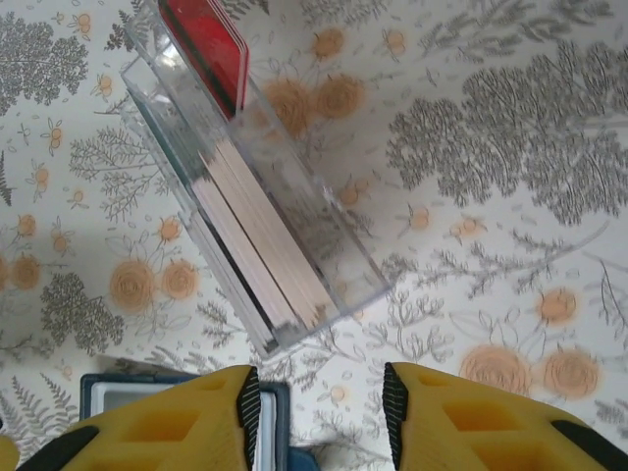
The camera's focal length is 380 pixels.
Query: Please report the distance between the lens and the spot at [395, 158]. In m, please. Roughly is fine.
Result: 0.25 m
Query: What's the depth of the spot at [397, 129] in this frame in m? Roughly is fine.
Result: 0.25 m
Query: ok so the spot at [107, 177] and the spot at [497, 369], which one is further away from the camera in this shot
Result: the spot at [107, 177]
Query: depth of the spot at [572, 203]
In m, please. Roughly is fine.
Result: 0.22 m
Query: For this image, determine the depth of the spot at [427, 48]. In m, please. Roughly is fine.
Result: 0.24 m
Query: What's the distance from my viewpoint to the spot at [613, 411] in m? Roughly is fine.
Result: 0.21 m
